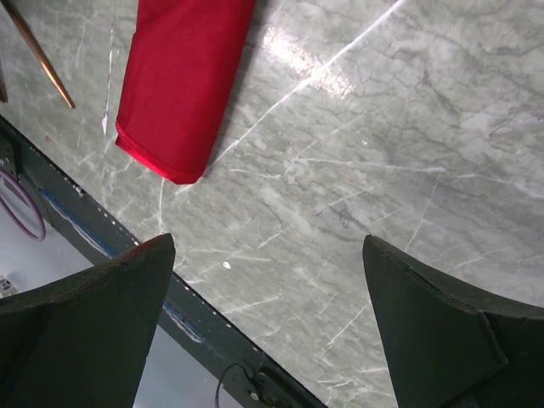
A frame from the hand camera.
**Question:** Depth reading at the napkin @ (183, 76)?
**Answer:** around 21.6 centimetres

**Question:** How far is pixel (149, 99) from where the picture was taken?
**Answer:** around 23.8 centimetres

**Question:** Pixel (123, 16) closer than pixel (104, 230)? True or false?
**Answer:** true

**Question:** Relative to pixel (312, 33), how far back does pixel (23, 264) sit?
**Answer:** around 46.1 centimetres

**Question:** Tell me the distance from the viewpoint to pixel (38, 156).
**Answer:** around 41.8 centimetres

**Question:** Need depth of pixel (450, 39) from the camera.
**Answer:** around 15.5 centimetres

